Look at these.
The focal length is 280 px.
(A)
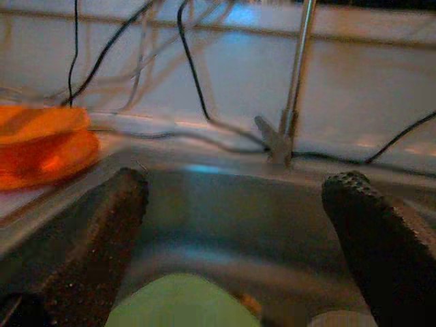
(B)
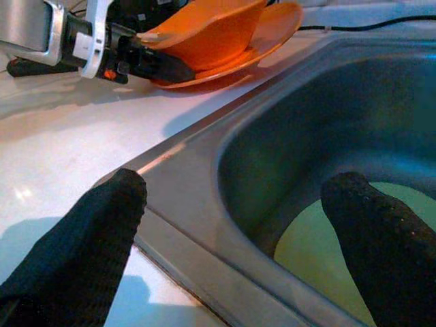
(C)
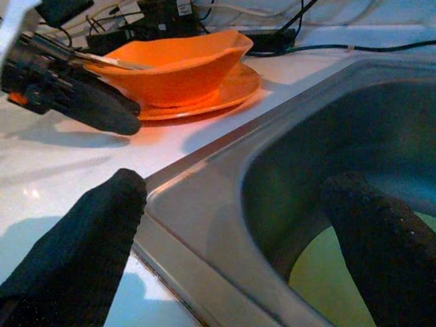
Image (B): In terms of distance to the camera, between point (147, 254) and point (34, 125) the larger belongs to point (34, 125).
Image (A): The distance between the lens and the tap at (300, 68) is 39.1 cm.
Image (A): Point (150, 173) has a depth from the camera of 40.7 cm.
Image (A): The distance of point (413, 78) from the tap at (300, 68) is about 18.0 cm.
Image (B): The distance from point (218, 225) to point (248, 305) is 4.7 cm.
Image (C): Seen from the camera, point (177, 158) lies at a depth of 23.2 cm.
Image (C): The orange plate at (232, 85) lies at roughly 34.1 cm from the camera.
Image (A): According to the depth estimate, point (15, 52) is 49.4 cm from the camera.
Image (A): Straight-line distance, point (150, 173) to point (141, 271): 14.7 cm.
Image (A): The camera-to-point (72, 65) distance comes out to 47.4 cm.
